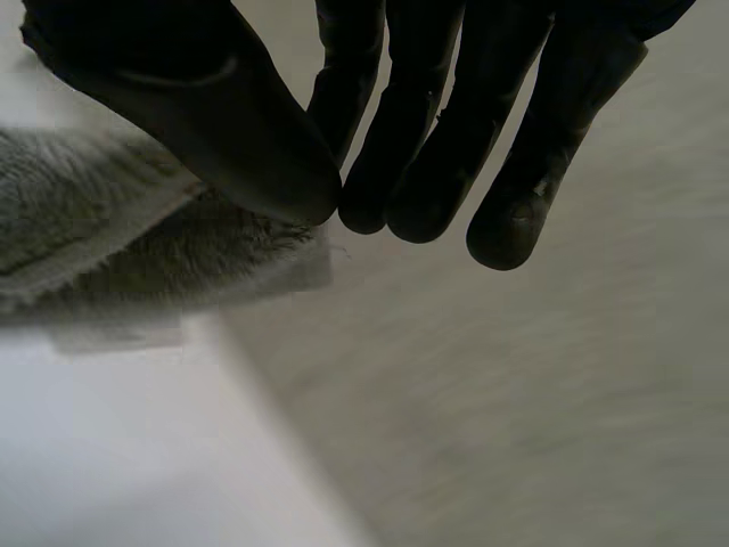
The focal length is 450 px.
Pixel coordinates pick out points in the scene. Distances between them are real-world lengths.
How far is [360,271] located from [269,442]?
0.813 ft

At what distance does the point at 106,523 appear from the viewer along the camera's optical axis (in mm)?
326

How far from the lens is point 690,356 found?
1.617 feet

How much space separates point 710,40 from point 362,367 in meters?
0.575

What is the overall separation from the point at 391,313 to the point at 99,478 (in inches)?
14.09

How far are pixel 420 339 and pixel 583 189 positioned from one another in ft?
0.887

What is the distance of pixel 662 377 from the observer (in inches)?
19.59

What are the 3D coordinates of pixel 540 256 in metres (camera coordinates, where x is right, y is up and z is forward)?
(0.220, 0.016, 0.547)

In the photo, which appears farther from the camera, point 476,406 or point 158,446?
point 476,406

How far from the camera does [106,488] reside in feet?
1.127

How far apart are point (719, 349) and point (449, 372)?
294 mm

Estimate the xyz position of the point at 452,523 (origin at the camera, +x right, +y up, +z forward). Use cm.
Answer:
(11.1, -30.6, 53.7)

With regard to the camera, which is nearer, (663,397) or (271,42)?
(663,397)

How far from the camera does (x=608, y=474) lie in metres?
0.500

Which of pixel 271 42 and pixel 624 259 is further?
pixel 271 42

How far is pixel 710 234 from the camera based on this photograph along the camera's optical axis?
50.2 cm

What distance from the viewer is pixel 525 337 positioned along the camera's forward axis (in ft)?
1.772

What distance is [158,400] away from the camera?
1.513 feet

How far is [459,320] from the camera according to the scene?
22.17 inches

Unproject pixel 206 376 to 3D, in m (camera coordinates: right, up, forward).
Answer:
(-0.193, -0.134, 0.563)

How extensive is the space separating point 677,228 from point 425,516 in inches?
17.81
